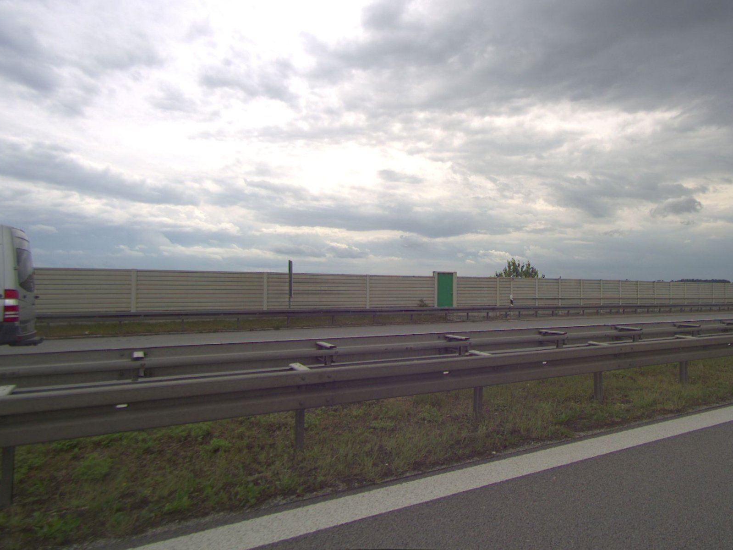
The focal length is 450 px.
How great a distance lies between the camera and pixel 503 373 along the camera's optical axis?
447 cm

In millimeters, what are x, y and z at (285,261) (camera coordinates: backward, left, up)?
(-19875, 3486, 572)

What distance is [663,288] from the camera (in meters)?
32.5

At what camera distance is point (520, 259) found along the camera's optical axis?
32731 mm

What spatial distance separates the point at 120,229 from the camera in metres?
9.77

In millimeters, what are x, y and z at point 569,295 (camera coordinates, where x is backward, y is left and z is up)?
(-27810, -12821, -1248)

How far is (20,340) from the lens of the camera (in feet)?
28.9

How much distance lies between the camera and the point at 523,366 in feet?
15.2

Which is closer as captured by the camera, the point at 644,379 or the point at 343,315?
the point at 644,379

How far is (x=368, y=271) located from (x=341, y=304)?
6.85ft

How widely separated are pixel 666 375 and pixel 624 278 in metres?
27.1

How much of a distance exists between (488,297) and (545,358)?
20680 millimetres

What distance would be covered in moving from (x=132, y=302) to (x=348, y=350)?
627 centimetres

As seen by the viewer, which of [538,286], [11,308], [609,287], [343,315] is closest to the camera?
[11,308]

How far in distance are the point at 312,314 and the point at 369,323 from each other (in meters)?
3.03

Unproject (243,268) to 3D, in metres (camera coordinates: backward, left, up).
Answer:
(-19.67, 5.22, 0.25)

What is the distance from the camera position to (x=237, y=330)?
1580cm

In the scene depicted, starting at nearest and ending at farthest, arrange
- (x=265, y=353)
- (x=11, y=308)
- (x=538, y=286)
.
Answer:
(x=265, y=353), (x=11, y=308), (x=538, y=286)

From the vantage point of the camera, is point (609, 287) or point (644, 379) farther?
point (609, 287)

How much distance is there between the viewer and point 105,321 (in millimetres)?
9645

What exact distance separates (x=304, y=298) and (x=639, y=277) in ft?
80.5

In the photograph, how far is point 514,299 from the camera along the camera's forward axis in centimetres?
2580

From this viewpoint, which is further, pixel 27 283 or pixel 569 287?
pixel 569 287
